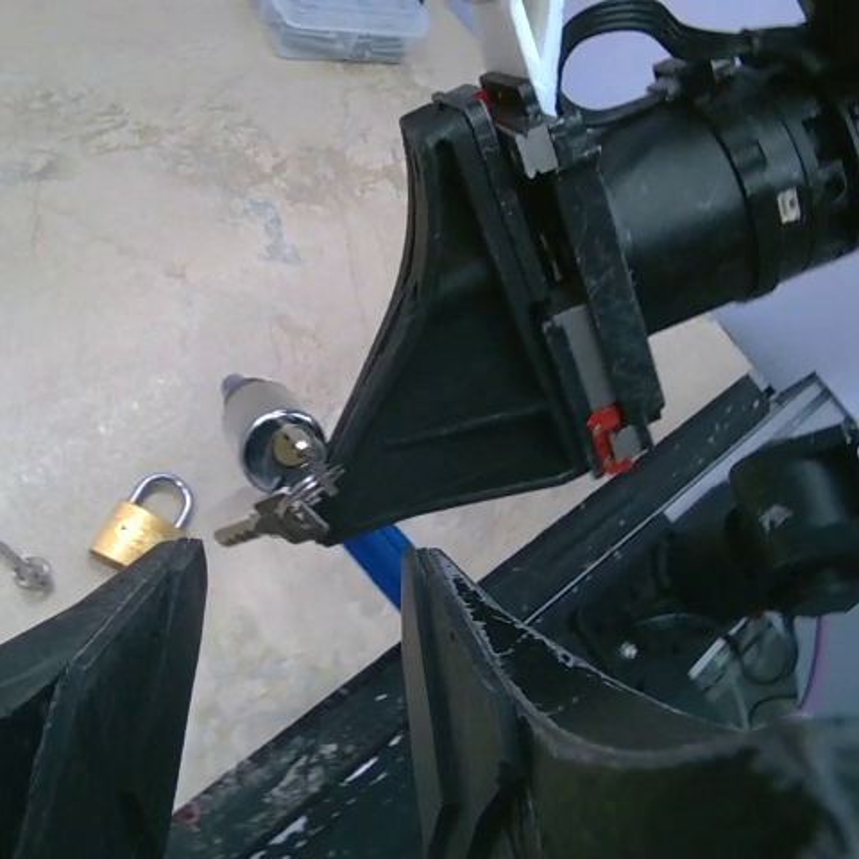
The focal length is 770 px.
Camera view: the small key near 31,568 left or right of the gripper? From the hand's current position, the small key near 31,568 is to the left.
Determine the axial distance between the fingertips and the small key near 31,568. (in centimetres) The small key near 31,568 lies ahead of the gripper tips, along the gripper axis, by 11 centimeters.
